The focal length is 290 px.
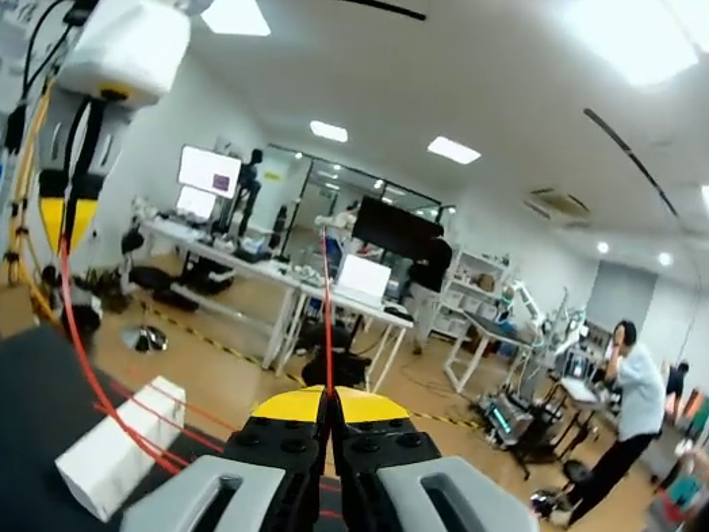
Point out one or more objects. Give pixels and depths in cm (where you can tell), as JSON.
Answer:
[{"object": "tape", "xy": [89, 375]}, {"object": "white block", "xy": [122, 454], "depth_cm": 21.3}]

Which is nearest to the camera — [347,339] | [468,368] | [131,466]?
[131,466]

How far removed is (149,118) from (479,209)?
5.080 meters

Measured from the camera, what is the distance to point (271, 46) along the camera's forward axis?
2.069 m

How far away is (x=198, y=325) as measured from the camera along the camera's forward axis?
2158 millimetres

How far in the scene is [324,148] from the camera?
4898mm

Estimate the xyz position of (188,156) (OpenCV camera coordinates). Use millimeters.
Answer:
(-1436, -971, 2066)

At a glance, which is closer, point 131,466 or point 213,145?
point 131,466

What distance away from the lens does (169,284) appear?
156.8cm

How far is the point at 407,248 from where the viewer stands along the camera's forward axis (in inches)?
88.31

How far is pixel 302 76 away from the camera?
8.657 feet

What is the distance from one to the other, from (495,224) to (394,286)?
334.2cm

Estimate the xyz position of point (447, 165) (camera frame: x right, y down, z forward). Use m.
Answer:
(1.456, -1.537, 4.076)

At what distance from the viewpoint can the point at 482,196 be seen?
4636mm

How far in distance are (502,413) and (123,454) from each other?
2.674m

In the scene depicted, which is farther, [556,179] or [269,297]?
[269,297]

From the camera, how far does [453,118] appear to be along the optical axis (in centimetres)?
254.1

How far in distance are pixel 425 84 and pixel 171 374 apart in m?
2.997
